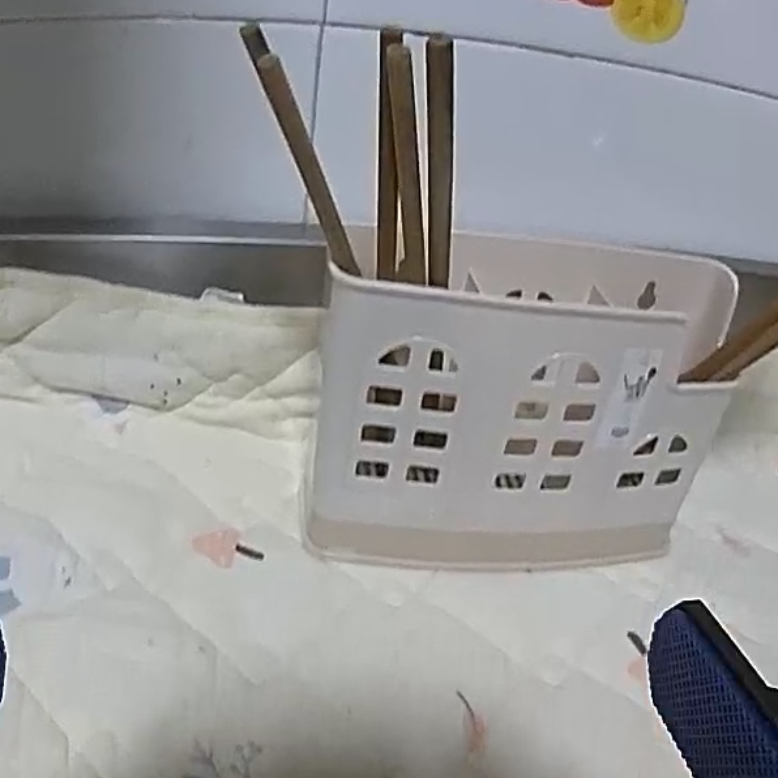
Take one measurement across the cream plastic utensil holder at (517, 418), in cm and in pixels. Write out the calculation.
Actual size: about 15.4 cm
Edges: (507, 568), (538, 242)
Size in the image = sqrt((538 - 507)^2 + (568 - 242)^2) = 327 px
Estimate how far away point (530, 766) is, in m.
0.277
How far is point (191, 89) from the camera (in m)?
0.381
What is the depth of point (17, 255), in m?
0.384
